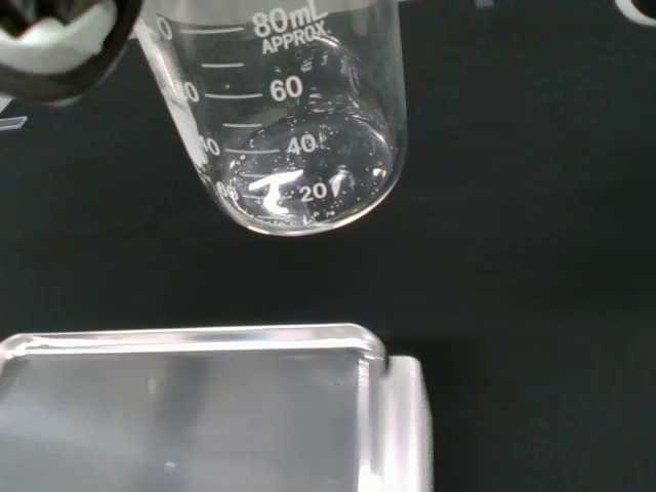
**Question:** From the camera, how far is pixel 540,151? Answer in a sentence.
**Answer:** Seen from the camera, pixel 540,151 lies at a depth of 17.7 inches.

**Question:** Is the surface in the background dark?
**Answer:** Yes, the background surface is black.

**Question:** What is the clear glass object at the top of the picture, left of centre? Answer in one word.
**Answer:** Beaker

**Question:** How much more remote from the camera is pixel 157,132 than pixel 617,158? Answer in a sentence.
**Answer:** Measured from the camera, pixel 157,132 sits behind pixel 617,158 by 5.3 inches.

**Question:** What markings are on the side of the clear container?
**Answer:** It has white measuring lines with numbers and the words "80mL APPROX".

